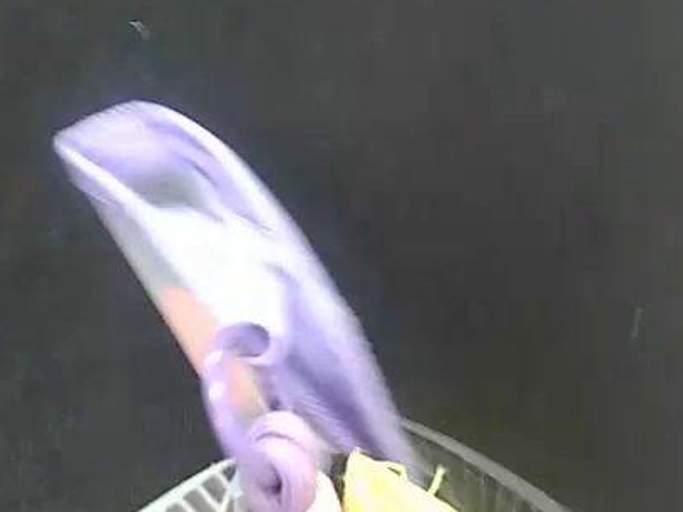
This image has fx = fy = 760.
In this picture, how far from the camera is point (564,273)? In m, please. Estimated at 0.396 m.
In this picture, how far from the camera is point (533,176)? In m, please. Estimated at 0.394 m.
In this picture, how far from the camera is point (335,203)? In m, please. Estimated at 0.350 m.
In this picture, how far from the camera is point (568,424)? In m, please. Estimated at 0.387 m.
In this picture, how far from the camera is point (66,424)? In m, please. Estimated at 0.293 m.
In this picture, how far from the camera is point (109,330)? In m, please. Estimated at 0.303 m.
